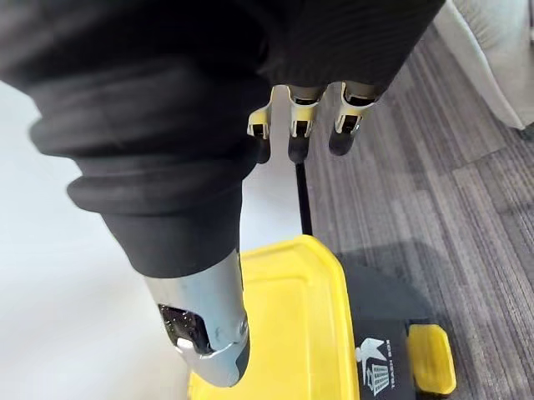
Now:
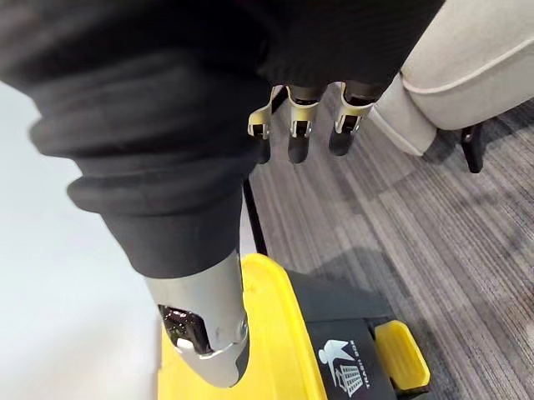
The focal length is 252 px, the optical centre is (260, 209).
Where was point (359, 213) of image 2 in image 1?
[423, 189]
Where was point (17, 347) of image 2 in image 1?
[86, 266]
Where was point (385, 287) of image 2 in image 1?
[438, 270]
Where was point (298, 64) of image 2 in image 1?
on the gripper
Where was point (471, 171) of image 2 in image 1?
out of view
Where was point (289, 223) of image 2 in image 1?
[340, 190]
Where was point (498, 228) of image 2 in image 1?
out of view
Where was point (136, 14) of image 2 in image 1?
on the gripper
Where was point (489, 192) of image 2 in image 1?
out of view
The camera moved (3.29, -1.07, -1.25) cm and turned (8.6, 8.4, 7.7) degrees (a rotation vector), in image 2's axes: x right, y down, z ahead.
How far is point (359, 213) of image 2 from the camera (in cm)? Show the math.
In image 1: (423, 189)
Lens distortion: small
Corrected for the turn = (423, 189) rotated by (-8.6, -8.4, -7.7) degrees = (373, 209)
Parallax in x = 373 - 359 = 14 px
Pixels from centre = 373 - 260 = 113 px
Depth = (focal length · move right - pixels from centre · move ahead) / parallax = (252 · 3.29 - 113 · (-1.25)) / 14 = (829.08 - (-141.25)) / 14 = 970.33 / 14 = 69.3 cm
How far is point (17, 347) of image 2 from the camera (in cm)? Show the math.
In image 1: (86, 266)
Lens distortion: small
Corrected for the turn = (86, 266) rotated by (-8.6, -8.4, -7.7) degrees = (26, 348)
Parallax in x = 26 - 17 = 9 px, too small to triangulate
Depth ≈ 37.5 cm
